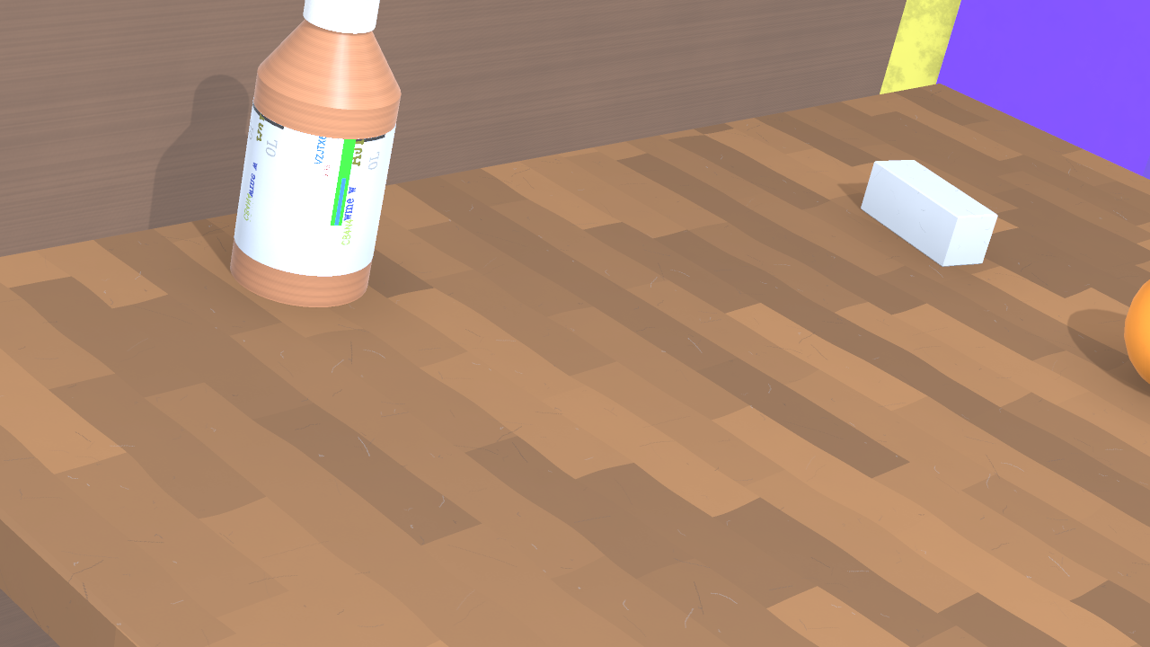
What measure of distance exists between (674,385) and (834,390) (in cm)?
7.7

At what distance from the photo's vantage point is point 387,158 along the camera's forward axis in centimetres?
82.4

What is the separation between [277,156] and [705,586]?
257 millimetres

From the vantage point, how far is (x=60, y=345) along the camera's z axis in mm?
758

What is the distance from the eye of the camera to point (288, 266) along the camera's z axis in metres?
0.82

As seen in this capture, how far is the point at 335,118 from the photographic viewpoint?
2.598ft

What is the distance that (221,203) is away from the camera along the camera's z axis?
37.79 inches

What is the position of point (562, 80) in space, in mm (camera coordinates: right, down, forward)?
(-7, -138, 1105)

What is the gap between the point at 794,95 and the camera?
1.28 meters

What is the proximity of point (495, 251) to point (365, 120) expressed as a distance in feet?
0.46

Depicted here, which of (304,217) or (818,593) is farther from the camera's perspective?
(304,217)

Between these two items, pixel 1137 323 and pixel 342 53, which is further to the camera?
pixel 1137 323

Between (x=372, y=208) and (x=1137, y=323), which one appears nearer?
(x=372, y=208)

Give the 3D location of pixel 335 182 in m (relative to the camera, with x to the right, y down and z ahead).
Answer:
(-0.099, -0.058, 0.805)

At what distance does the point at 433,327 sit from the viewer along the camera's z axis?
837mm

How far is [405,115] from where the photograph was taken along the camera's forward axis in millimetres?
1026

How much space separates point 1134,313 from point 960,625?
0.876 ft

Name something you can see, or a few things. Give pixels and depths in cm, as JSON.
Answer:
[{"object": "bottle", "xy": [316, 160], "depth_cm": 79.9}]
